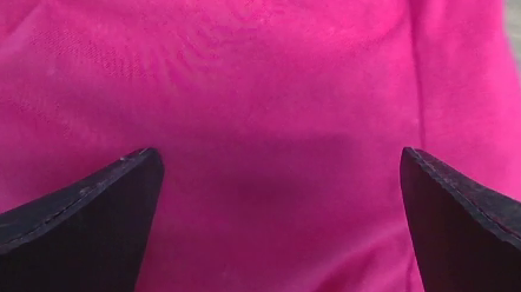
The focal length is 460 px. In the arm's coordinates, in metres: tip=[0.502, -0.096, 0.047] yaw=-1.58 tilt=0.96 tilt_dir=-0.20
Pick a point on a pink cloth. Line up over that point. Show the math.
Pink cloth: at (277, 18)
Going straight down, the gripper lands at: (270, 155)
Error right in the picture ≈ 0.002 m
Error up in the picture ≈ 0.048 m
Picture right, in the arm's axes = (cos(yaw), sin(yaw)) = (cos(-1.58), sin(-1.58)) = (-0.009, -1.000)
Picture up, in the arm's axes = (-sin(yaw), cos(yaw)) = (1.000, -0.009)
Move = error right · picture right + error up · picture up = 0.002 · (-0.009, -1.000) + 0.048 · (1.000, -0.009) = (0.048, -0.002) m
Target = tip + move = (0.502, -0.096) + (0.048, -0.002) = (0.550, -0.098) m
Distance to move = √(0.048² + (-0.002)²) = 0.048 m
Lined up already (within 0.02 m)? 0.048 ≥ 0.02, so no
